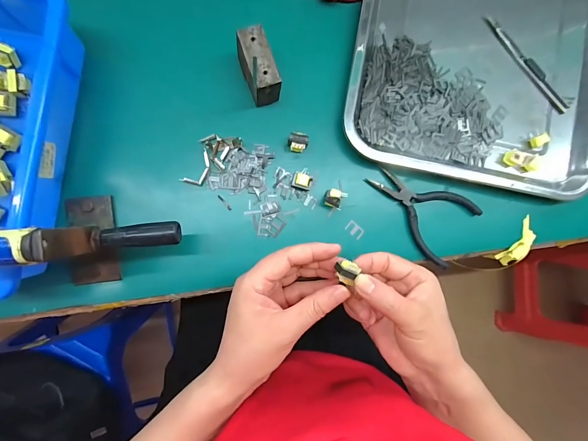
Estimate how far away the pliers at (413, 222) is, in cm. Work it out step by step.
Opposite edges: (365, 179), (482, 214)
Physical span across the view ≈ 12.9 cm
Apparent span = √((482 − 365)² + (214 − 179)²) = 122 px
Focal length ≈ 320 px
Distance from the camera = focal length × physical span ÷ apparent span = 320 × 12.9 ÷ 122 = 33.8 cm
